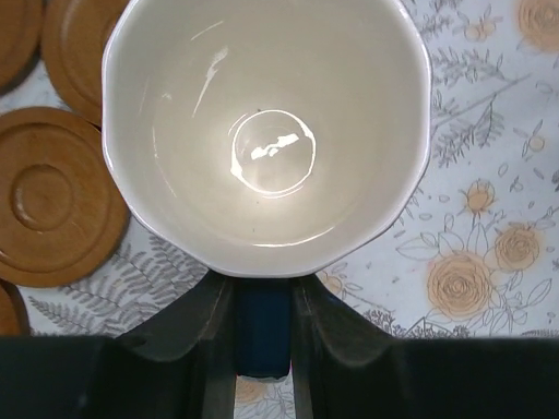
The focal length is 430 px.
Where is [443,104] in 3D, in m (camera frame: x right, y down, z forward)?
(0.099, -0.064, 0.260)

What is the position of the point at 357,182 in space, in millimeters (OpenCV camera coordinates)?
(20, -7, 113)

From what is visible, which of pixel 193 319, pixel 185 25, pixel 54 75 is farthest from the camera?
pixel 54 75

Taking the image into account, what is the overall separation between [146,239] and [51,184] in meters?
0.066

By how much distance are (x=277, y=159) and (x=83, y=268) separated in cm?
17.8

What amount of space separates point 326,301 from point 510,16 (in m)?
0.247

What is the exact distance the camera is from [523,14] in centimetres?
25.8

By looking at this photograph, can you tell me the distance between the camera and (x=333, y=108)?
0.121 metres

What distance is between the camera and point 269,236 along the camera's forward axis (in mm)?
117

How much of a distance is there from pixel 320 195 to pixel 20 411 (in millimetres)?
98

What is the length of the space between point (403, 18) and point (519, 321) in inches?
9.10

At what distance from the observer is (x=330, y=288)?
0.264 meters

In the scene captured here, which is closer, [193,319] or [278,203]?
[193,319]

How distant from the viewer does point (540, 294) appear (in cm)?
26.3

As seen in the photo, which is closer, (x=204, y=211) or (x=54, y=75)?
(x=204, y=211)

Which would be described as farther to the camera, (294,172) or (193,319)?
(294,172)

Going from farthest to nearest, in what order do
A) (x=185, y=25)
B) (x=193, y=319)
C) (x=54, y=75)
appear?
(x=54, y=75)
(x=185, y=25)
(x=193, y=319)

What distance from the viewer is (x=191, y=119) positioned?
0.398ft

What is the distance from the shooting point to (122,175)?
105 mm

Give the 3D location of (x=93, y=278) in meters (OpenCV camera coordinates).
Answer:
(-0.116, 0.043, 0.264)

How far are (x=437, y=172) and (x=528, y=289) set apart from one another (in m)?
0.091

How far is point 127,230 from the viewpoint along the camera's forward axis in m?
0.263

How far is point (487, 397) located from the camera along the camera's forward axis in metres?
0.031
